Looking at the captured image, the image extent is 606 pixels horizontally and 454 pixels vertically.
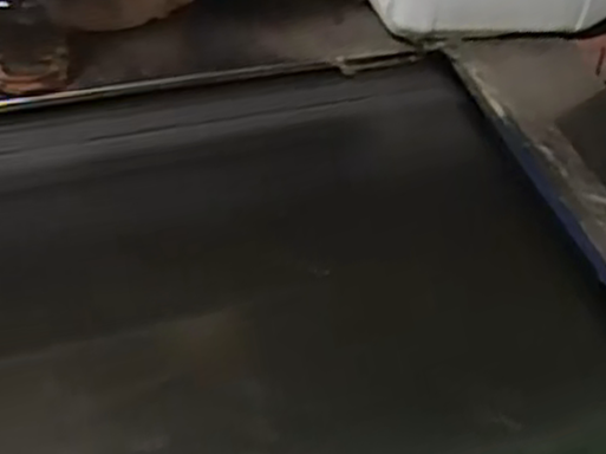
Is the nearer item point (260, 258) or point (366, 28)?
point (260, 258)

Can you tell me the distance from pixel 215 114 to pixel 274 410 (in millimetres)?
281

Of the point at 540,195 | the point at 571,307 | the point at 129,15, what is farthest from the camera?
the point at 129,15

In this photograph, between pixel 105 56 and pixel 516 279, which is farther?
pixel 105 56

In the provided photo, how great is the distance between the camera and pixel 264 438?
61.0cm

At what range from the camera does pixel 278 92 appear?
837mm

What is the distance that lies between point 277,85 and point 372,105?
91 millimetres

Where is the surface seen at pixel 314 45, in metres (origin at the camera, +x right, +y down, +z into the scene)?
(0.012, -0.180, 0.896)

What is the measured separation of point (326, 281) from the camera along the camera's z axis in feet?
2.38

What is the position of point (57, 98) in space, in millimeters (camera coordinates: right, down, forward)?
(-219, -114, 818)

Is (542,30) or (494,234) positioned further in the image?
(542,30)

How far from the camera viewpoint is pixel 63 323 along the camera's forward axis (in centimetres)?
72.5

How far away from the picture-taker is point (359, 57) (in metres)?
0.88

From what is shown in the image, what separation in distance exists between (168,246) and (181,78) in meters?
0.20

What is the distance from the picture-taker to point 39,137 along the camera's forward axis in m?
0.78

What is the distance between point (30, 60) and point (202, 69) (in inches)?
6.10

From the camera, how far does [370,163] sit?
809mm

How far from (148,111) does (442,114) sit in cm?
27.0

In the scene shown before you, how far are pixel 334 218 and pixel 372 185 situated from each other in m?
0.06

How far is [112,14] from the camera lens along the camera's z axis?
2.799 feet

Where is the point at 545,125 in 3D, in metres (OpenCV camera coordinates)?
(0.219, -0.091, 0.808)

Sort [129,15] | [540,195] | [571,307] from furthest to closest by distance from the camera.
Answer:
[129,15], [540,195], [571,307]

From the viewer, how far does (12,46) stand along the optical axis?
31.84 inches
